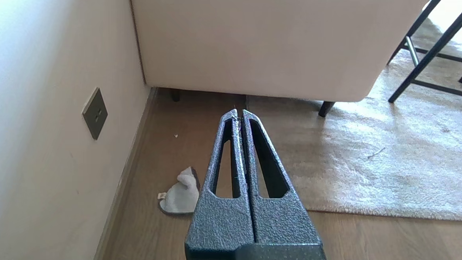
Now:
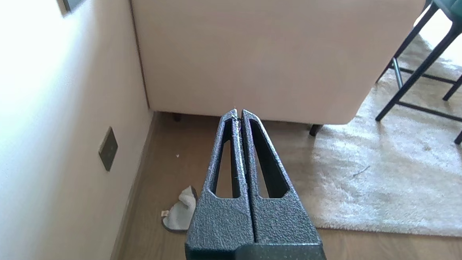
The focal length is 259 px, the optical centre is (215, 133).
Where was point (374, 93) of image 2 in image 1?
[385, 75]
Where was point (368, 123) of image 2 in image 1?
[380, 104]
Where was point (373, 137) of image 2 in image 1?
[387, 118]
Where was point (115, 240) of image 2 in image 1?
[105, 222]
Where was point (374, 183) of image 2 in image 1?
[391, 166]
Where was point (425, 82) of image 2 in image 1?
[438, 64]
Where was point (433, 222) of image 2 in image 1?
[458, 206]
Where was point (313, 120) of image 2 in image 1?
[322, 97]
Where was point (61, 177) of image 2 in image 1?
[28, 126]
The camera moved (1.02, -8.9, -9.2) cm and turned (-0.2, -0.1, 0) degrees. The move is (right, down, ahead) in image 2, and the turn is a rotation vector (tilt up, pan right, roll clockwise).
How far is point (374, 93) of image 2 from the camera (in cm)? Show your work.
Same point in image 1: (385, 75)
Lens distortion: small
Corrected for the turn = (385, 75) rotated by (0.2, 0.1, 0) degrees = (386, 74)
Shift in y = 74 - 93 = -19 px
Pixels from centre = 74 - 133 = -59 px
Depth = (focal length * move down - pixels from centre * move ahead) / shift = (259 * (-8.9) - (-59) * (-9.2)) / (-19) = (-2305.1 - 542.8) / (-19) = -2847.9 / (-19) = 149.9 cm
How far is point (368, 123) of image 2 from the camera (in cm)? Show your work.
Same point in image 1: (380, 104)
Lens distortion: small
Corrected for the turn = (380, 104) rotated by (0.2, 0.1, 0) degrees = (381, 103)
Shift in y = 103 - 123 = -20 px
Pixels from centre = 103 - 133 = -30 px
Depth = (focal length * move down - pixels from centre * move ahead) / shift = (259 * (-8.9) - (-30) * (-9.2)) / (-20) = (-2305.1 - 276) / (-20) = -2581.1 / (-20) = 129.1 cm
